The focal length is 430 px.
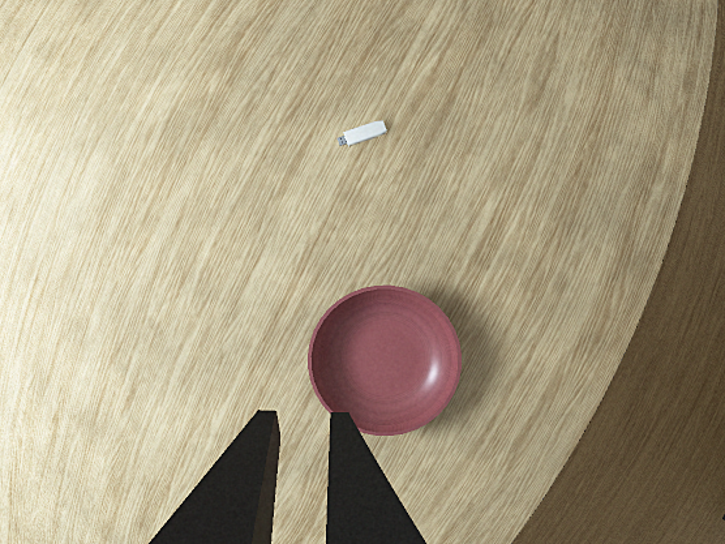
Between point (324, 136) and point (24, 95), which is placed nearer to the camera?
point (324, 136)

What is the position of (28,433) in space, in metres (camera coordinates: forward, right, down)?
(0.395, -0.413, 0.201)

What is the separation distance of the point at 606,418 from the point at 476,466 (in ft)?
2.577

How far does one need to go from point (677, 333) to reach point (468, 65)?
96.5cm

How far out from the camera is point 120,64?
39.5 centimetres

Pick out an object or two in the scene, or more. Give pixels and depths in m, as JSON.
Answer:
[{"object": "plug", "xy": [363, 133], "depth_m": 0.361}, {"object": "bowl", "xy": [385, 359], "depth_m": 0.356}]

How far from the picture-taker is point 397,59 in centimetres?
36.6

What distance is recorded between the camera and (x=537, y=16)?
355mm

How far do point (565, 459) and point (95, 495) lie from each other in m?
0.502

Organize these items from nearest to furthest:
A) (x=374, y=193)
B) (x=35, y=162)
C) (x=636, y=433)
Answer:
(x=374, y=193) → (x=35, y=162) → (x=636, y=433)

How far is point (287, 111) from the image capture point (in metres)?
0.374

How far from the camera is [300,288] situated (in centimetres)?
36.8

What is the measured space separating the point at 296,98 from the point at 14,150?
1.249ft

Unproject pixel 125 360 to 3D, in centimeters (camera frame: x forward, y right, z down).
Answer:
(38.3, -23.7, 8.9)

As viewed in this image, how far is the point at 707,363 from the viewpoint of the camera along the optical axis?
89.1 cm

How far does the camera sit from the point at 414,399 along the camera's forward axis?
34.8 cm

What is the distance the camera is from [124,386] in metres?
0.382

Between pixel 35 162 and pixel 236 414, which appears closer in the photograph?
pixel 236 414
